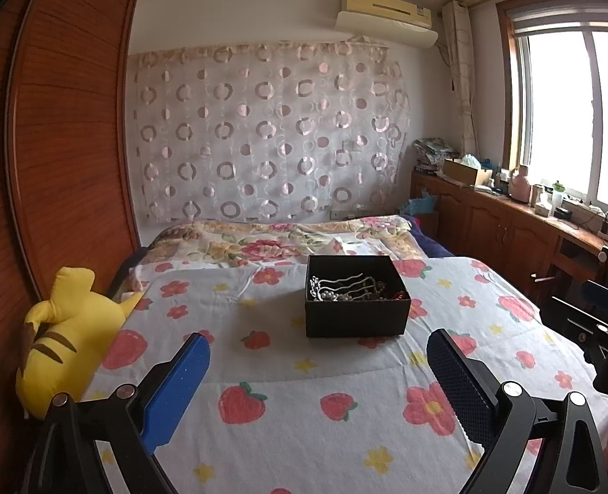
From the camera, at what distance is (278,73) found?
1.765m

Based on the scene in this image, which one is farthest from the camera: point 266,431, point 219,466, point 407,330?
point 407,330

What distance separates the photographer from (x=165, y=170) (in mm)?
1912

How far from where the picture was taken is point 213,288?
17.06 inches

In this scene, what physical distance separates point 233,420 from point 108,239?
1060mm

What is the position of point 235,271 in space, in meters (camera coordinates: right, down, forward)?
(-0.126, 0.044, 0.488)

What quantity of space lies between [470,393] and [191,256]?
3.811 feet

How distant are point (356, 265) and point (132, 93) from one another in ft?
7.489

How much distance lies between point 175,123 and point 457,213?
2.217 metres

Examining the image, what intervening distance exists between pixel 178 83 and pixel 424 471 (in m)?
2.368

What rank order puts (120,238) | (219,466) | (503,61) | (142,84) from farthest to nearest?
(142,84) → (503,61) → (120,238) → (219,466)

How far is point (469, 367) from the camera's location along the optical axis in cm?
7.2

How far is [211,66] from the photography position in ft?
5.440

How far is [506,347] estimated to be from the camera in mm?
271

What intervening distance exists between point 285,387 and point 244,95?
2.069 metres

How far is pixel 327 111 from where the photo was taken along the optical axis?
1936 millimetres

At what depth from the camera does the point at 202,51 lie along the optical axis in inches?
62.51

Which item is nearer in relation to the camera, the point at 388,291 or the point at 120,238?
the point at 388,291

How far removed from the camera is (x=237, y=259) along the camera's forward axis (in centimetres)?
109.3

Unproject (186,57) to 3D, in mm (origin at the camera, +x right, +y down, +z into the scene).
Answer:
(-935, -1484, 1585)

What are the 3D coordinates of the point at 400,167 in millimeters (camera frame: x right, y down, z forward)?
(838, -703, 2187)

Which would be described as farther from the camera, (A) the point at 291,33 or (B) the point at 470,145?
(B) the point at 470,145

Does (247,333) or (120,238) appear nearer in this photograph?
(247,333)
